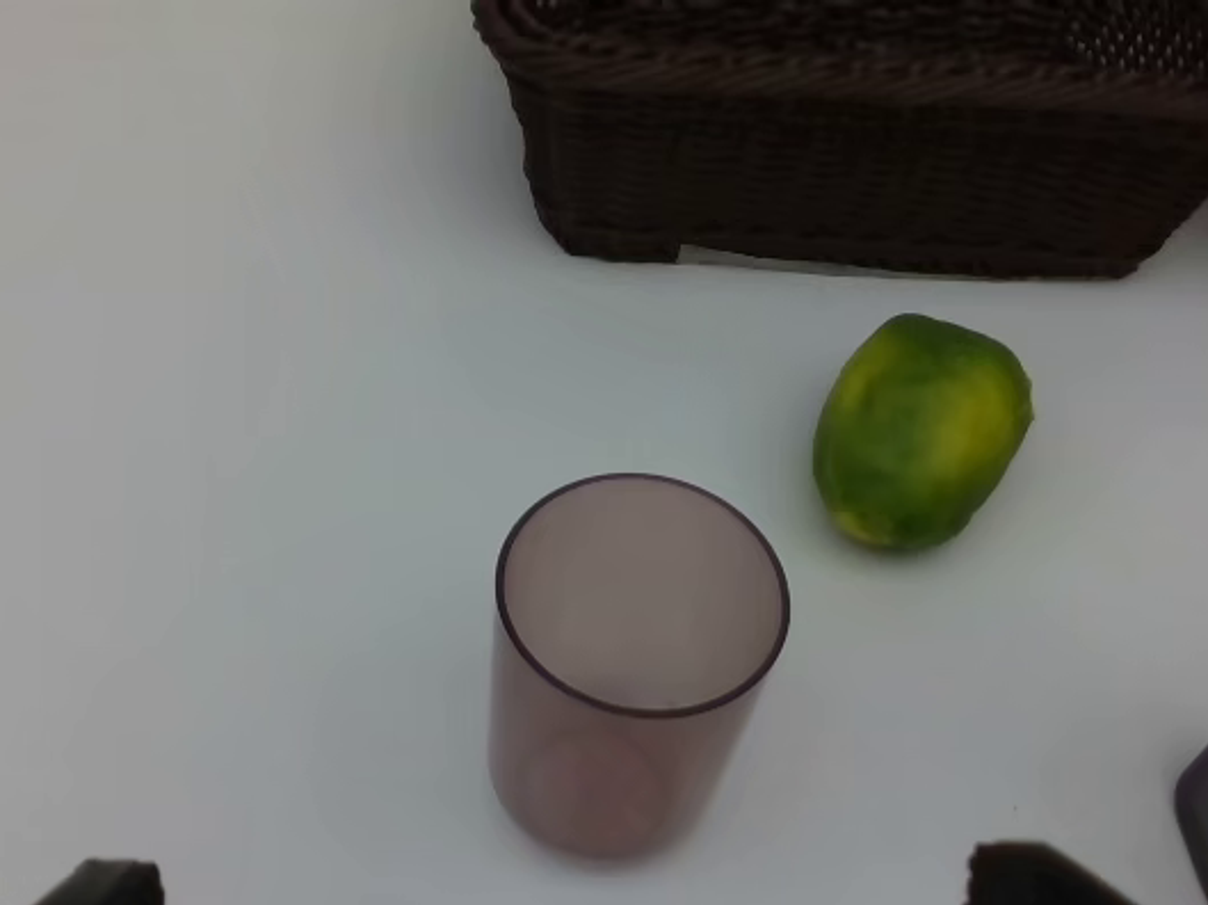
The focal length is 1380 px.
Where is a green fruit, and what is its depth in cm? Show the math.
Position in the image: (921, 433)
Endpoints: (854, 540), (975, 332)
Apparent span = sqrt((975 - 854)^2 + (540 - 332)^2) = 241 px
Real span: about 7.6 cm
Distance = focal length * real span / apparent span = 1380 * 7.6 / 241 = 43.5 cm
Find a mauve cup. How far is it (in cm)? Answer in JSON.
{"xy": [631, 663], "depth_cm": 38.7}
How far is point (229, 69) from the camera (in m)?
0.587
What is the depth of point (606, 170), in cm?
49.3
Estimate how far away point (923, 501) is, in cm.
43.2
